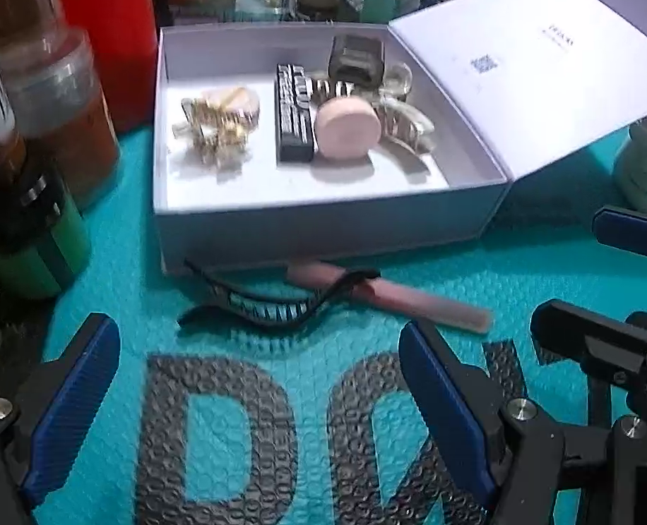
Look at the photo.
From where the picture was taken, the spot at (585, 420) is about 23cm away.
The spot at (448, 260) sits 29cm from the camera.
Ranking the spot at (169, 8) and the spot at (544, 161) by depth, the farther comes out as the spot at (169, 8).
Seen from the camera, the spot at (232, 231) lies at a depth of 23cm.
